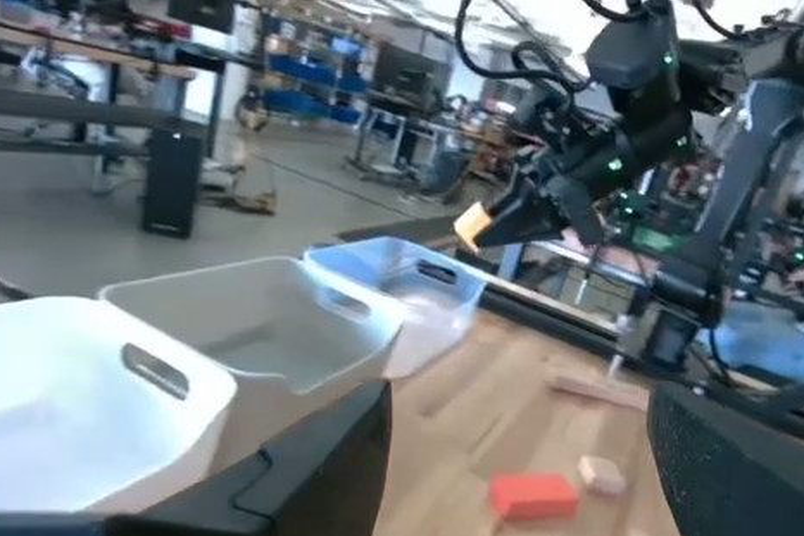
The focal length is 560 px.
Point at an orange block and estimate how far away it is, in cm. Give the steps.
Pixel: (532, 497)
Endpoints: (490, 497), (577, 497)
Size in the image = 577 - 490 = 87 px
Actual size ≈ 6.3 cm
Depth = focal length × actual size / size in the image = 560 × 6.3 / 87 = 40.6 cm
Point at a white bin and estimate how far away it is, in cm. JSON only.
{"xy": [75, 402], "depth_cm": 33.6}
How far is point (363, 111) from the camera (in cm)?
471.1
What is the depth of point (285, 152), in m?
4.718
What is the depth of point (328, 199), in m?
4.600
